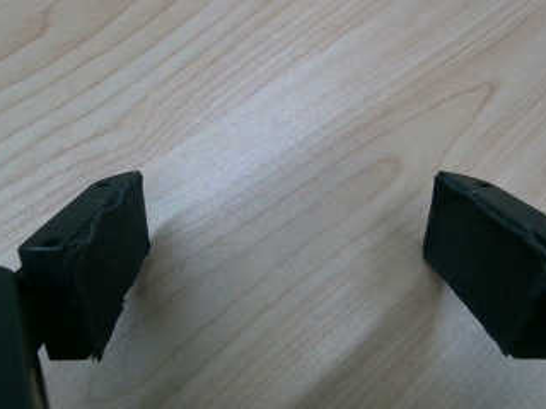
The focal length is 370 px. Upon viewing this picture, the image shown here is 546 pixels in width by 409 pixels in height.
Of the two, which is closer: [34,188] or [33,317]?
[33,317]

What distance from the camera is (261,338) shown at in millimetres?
92

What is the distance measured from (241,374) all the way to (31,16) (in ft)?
0.488

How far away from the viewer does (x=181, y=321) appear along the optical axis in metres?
0.093

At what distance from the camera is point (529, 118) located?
124 millimetres

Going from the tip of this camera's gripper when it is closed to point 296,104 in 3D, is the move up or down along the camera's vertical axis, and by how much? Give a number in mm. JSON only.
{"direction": "up", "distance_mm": 41}

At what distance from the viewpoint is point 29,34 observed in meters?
0.133

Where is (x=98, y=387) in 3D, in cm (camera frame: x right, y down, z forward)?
(-4.2, 4.4, 8.6)

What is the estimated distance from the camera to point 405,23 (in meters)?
0.141

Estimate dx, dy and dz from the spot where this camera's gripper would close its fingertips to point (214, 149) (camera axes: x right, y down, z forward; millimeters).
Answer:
(-24, -25, 1)

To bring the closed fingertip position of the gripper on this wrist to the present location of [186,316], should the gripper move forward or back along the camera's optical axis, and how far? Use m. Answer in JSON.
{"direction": "back", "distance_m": 0.020}

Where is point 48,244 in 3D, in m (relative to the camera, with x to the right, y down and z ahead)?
(-0.037, 0.007, 0.060)

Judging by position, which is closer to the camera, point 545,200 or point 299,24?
point 545,200

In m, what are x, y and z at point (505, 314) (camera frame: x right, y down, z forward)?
(0.042, 0.020, 0.068)

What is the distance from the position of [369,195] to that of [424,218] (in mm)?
17

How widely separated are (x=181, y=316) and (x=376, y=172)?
69mm

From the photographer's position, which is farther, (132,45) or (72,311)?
(132,45)

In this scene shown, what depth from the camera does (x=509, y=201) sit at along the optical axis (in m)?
0.073

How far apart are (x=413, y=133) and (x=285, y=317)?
71 millimetres

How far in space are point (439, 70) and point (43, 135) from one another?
0.442 ft

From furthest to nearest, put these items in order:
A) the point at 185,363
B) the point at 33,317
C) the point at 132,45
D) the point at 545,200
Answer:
the point at 132,45
the point at 545,200
the point at 185,363
the point at 33,317

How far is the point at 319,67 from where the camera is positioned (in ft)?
0.427

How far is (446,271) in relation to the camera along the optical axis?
8.6 cm

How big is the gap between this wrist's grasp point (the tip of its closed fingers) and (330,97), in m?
0.047

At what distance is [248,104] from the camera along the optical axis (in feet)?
0.402

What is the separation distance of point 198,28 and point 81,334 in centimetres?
11.5

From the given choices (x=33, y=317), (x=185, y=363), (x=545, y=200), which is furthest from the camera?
(x=545, y=200)
